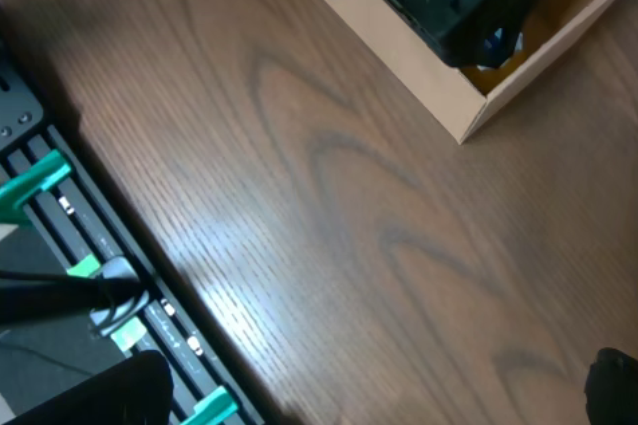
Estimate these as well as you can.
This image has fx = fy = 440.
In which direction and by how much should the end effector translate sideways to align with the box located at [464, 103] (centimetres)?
Right: 5.9 cm.

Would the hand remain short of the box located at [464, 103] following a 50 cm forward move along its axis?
No.

